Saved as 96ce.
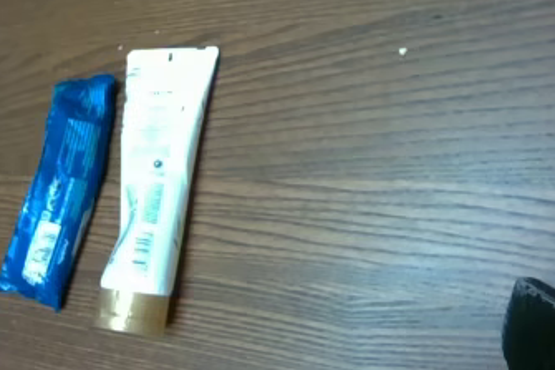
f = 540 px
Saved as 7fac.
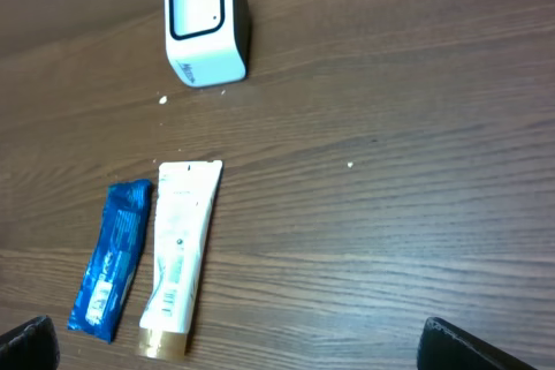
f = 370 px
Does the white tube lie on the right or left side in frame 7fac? left
